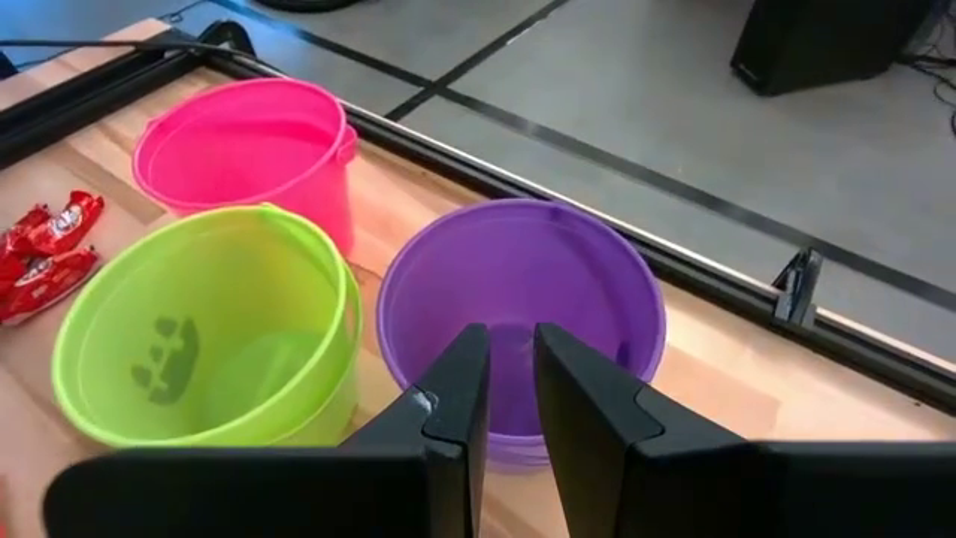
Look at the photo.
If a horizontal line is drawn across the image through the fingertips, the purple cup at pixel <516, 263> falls above it.
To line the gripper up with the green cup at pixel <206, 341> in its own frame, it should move 0.200 m to the left and 0.113 m down.
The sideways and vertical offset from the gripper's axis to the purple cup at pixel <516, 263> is 0.016 m to the right and 0.057 m down.
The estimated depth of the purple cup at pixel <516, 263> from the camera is 0.327 m.
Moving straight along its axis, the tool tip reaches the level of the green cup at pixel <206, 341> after 0.204 m.
